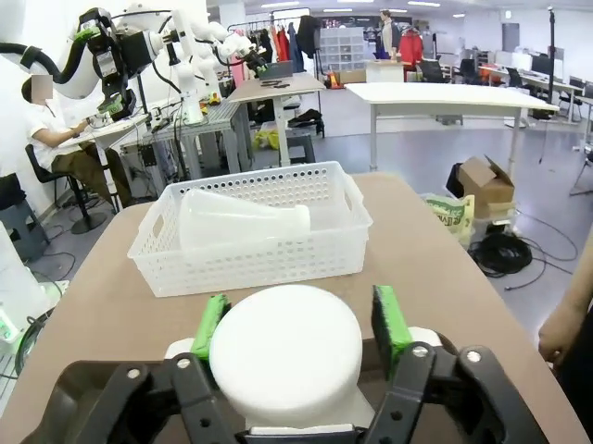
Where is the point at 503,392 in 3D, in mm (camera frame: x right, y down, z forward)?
(57, 45, 73)

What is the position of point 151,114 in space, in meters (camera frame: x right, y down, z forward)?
(-1.043, -0.835, 2.143)

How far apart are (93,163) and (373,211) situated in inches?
91.40

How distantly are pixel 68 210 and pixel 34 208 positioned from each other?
19.60 inches

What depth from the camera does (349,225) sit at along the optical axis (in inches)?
18.15

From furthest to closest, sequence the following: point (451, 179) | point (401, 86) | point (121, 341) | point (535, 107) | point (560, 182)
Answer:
point (560, 182)
point (451, 179)
point (401, 86)
point (535, 107)
point (121, 341)

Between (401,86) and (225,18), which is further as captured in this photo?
(225,18)

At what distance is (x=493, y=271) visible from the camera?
148.6cm

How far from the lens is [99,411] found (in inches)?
2.91

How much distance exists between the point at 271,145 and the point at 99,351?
3491mm

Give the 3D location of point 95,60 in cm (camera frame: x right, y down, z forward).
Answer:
(-26.3, -22.2, 34.1)

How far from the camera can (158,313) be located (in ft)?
1.237

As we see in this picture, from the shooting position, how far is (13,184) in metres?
1.969

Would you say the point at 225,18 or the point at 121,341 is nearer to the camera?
the point at 121,341

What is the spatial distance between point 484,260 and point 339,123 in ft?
9.931

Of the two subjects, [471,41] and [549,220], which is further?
[471,41]

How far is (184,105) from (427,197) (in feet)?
5.056

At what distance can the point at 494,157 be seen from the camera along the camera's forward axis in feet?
9.479

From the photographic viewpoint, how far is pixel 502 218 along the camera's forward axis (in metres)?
1.684

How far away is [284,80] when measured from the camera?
2.367m

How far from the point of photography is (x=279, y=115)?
207.4 cm

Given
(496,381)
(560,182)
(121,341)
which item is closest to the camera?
(496,381)

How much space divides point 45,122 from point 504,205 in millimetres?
3268
